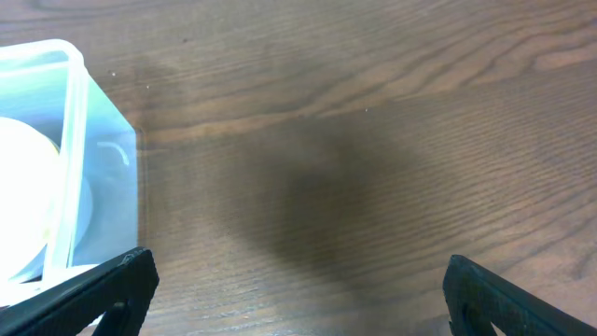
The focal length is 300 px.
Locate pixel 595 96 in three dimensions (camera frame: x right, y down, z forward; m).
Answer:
(0.281, -0.066, 0.281)

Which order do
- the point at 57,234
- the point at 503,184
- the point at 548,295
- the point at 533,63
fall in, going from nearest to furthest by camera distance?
the point at 57,234 → the point at 548,295 → the point at 503,184 → the point at 533,63

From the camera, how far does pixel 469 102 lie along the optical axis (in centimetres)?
28.4

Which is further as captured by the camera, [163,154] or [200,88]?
[200,88]

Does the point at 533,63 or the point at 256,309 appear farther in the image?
the point at 533,63

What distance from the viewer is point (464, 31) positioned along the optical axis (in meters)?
0.320

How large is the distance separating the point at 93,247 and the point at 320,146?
20.5 cm

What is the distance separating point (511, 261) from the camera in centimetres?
22.6

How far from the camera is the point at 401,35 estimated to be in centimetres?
32.1

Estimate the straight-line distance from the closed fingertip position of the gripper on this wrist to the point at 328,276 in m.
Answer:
0.143

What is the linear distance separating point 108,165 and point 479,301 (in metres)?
0.292

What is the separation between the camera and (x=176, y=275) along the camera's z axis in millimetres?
231

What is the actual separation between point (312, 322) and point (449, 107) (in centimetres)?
22.3

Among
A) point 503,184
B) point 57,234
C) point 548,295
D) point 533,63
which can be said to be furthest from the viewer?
point 533,63

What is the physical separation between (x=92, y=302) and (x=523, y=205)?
289 mm

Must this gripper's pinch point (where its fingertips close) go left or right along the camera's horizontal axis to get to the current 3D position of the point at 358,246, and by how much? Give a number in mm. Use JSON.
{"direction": "right", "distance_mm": 49}

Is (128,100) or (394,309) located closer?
(394,309)

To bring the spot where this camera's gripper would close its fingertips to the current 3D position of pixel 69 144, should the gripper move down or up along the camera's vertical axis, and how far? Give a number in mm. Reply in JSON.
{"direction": "up", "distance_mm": 48}

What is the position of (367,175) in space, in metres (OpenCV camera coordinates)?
(0.061, 0.007, 0.258)

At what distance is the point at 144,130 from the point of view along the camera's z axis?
0.285 metres

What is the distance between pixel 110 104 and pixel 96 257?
12.3 centimetres

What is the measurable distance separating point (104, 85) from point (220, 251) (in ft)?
0.706

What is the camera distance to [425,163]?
260 mm

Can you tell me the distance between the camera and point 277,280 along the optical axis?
227mm

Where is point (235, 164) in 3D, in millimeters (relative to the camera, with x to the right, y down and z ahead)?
(-53, -2, 267)

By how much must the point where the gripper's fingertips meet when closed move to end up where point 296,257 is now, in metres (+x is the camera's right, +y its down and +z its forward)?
(0.000, 0.035, 0.139)

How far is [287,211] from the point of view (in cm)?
24.8
